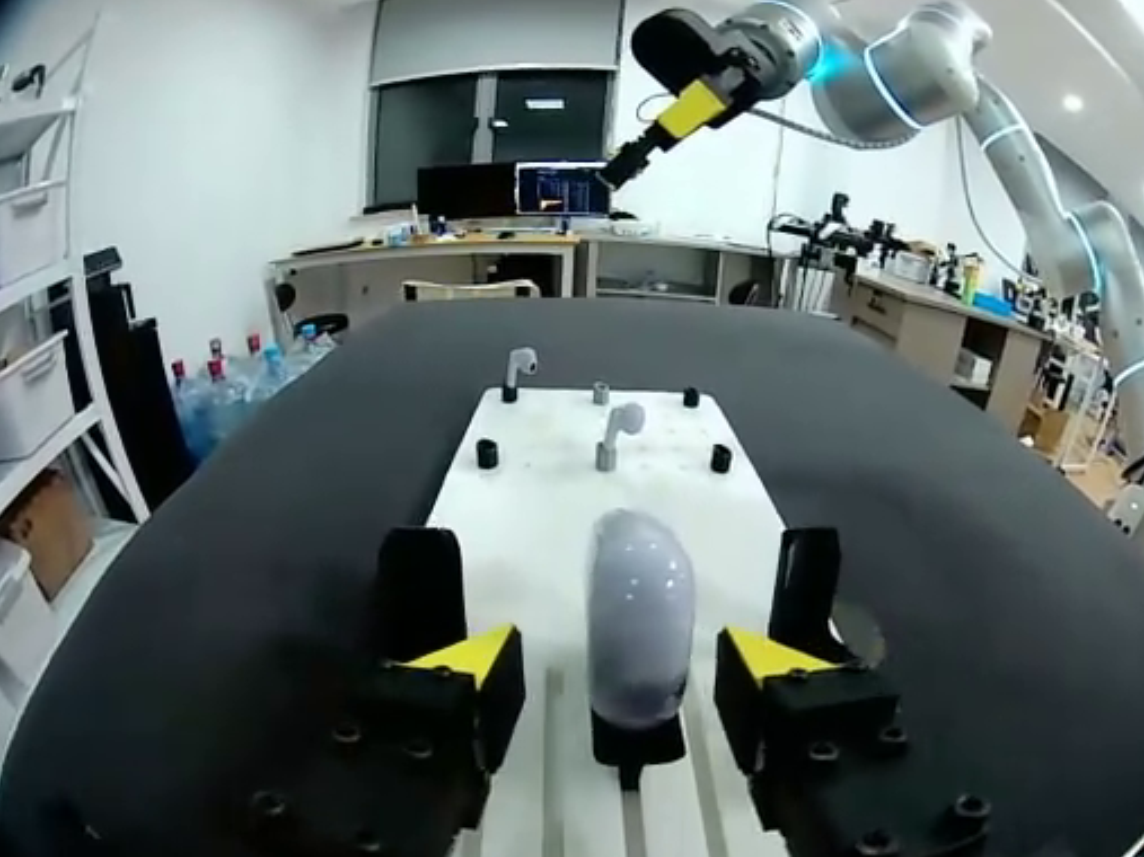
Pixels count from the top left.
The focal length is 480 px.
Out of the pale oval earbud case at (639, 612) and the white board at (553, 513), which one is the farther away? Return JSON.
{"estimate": "white board"}
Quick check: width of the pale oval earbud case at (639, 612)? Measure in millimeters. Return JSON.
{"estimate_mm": 22}
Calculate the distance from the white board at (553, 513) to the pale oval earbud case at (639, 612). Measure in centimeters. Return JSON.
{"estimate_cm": 12.0}
